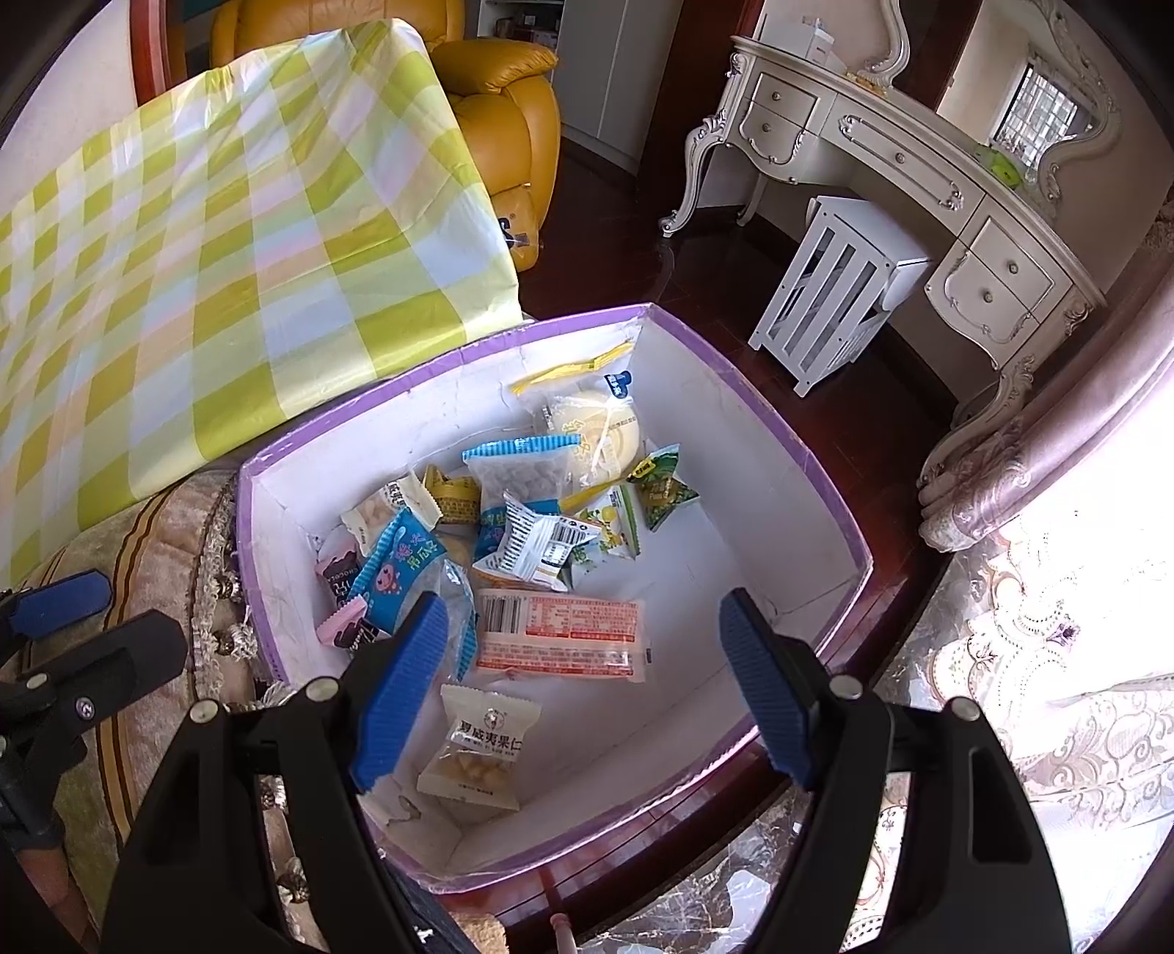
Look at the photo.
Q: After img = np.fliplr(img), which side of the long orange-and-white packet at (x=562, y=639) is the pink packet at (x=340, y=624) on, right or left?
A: right
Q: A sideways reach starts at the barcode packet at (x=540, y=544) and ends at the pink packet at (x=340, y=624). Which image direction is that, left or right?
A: left
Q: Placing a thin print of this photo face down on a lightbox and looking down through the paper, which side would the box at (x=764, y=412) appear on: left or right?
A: left
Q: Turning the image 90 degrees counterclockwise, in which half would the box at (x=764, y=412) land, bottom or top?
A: top
